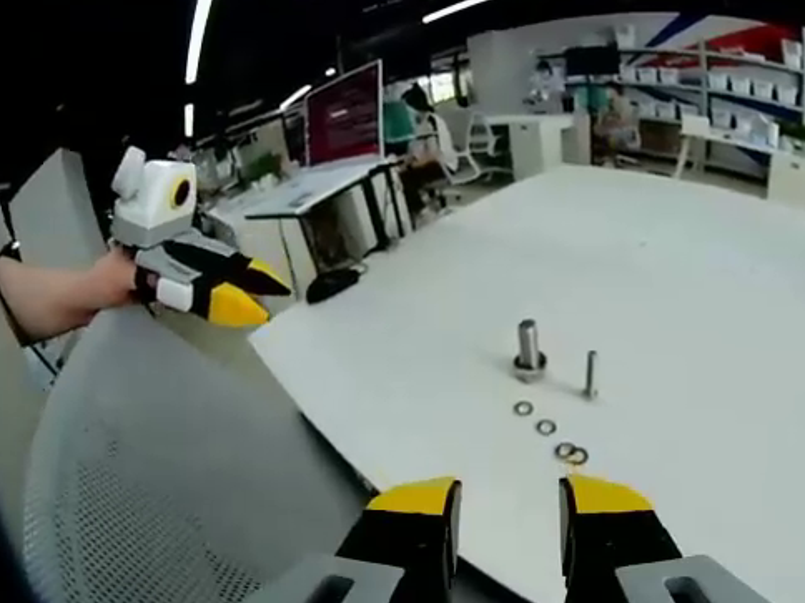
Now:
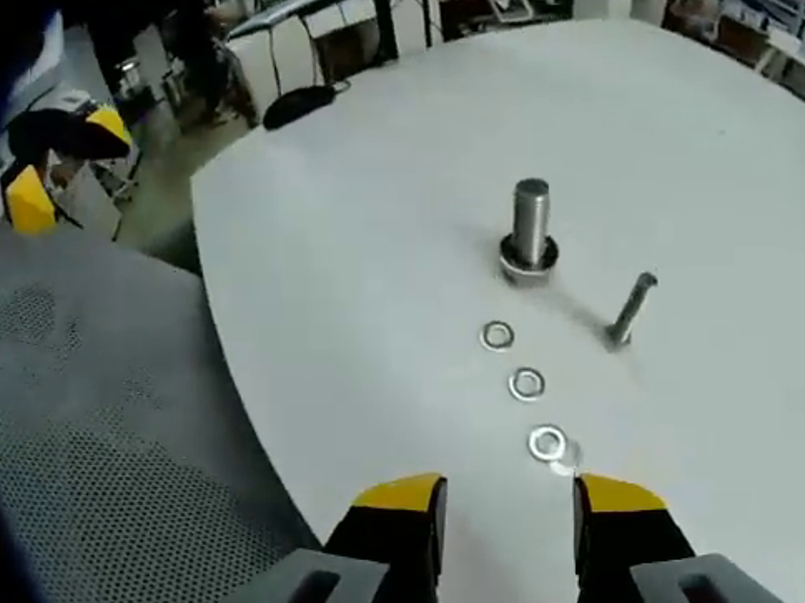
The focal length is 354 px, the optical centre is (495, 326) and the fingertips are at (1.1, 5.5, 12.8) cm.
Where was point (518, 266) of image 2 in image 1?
[526, 370]
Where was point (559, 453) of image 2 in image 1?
[580, 459]
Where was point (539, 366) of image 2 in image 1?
[550, 418]
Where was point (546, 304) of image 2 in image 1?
[547, 387]
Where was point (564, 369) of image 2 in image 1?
[566, 417]
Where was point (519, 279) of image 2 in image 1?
[528, 377]
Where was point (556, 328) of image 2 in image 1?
[555, 397]
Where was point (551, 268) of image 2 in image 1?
[544, 367]
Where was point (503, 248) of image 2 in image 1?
[515, 363]
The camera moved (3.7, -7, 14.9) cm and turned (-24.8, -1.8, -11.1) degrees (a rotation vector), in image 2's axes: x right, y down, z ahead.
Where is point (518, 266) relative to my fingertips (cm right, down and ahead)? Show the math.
In image 1: (526, 370)
Lens distortion: small
Corrected for the turn = (526, 370) rotated by (24.8, 1.8, 11.1) degrees = (545, 221)
Shift in y = 221 − 266 = -45 px
Pixels from centre = 221 − 326 = -105 px
Depth = (focal length × move down − pixels from centre × move ahead) ÷ shift = (354 × (-7) − (-105) × 14.9) ÷ (-45) = (-2478 − (-1564.5)) ÷ (-45) = -913.5 ÷ (-45) = 20.3 cm
Right of the camera = (x − centre x) × depth ÷ focal length = (518 − 495) × 20.3 ÷ 354 = 1.3 cm
Down from the camera = (y − centre y) × depth ÷ focal length = (266 − 326) × 20.3 ÷ 354 = -3.4 cm
From the fingertips = (right, down, depth) − fingertips = (1.3, -3.4, 20.3) − (1.1, 5.5, 12.8) = (0.2, -8.9, 7.5) cm
Between the fingers? no
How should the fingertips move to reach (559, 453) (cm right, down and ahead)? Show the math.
In image 1: (580, 459)
Lens distortion: small
Corrected for the turn = (580, 459) rotated by (24.8, 1.8, 11.1) degrees = (574, 315)
Shift in y = 315 − 453 = -138 px
Pixels from centre = 315 − 326 = -11 px
Depth = (focal length × move down − pixels from centre × move ahead) ÷ shift = (354 × (-7) − (-11) × 14.9) ÷ (-138) = (-2478 − (-163.9)) ÷ (-138) = -2314.1 ÷ (-138) = 16.8 cm
Right of the camera ≈ 3.2 cm
Down from the camera ≈ 6.5 cm
From the fingertips = (right, down, depth) − fingertips = (3.2, 6.5, 16.8) − (1.1, 5.5, 12.8) = (2.1, 1.0, 4.0) cm
Between the fingers? no
